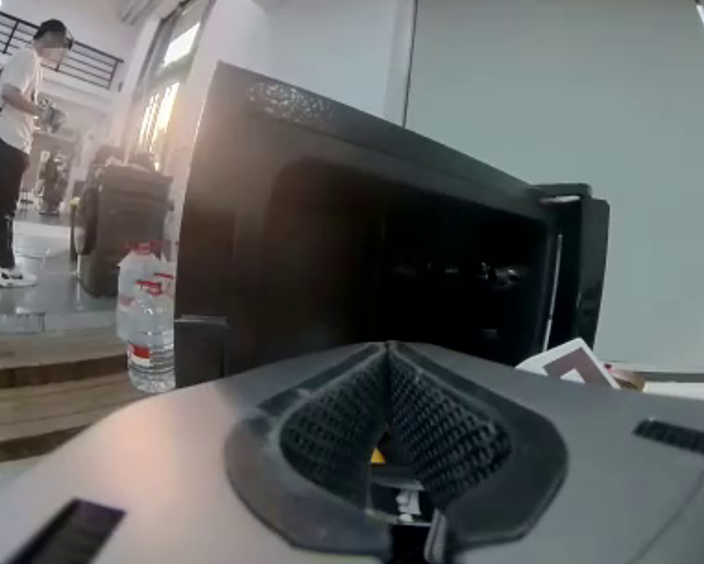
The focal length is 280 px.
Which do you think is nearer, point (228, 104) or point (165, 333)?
point (228, 104)

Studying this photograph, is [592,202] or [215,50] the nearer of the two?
[592,202]

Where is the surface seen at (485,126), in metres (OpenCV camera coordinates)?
(0.719, -0.818, 1.239)

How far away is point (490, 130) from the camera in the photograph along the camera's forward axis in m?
1.228

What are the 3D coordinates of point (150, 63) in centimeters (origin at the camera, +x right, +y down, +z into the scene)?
(-452.6, -426.6, 417.3)

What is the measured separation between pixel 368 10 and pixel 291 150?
1979 millimetres

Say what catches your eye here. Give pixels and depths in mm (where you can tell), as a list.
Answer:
- fridge [352,239]: 528 mm
- water bottle [148,317]

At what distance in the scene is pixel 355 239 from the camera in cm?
53.5

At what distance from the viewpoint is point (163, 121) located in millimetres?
3513

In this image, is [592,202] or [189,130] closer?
[592,202]

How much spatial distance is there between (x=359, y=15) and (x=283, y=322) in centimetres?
192.7

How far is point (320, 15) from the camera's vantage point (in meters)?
1.439

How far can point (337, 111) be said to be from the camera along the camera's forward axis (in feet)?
0.438

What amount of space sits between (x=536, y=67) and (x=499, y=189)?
5.130 feet

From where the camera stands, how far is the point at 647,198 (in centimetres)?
87.3

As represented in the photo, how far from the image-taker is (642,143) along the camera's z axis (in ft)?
2.701

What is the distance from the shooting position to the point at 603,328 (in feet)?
3.600

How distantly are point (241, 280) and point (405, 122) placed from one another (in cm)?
169.0
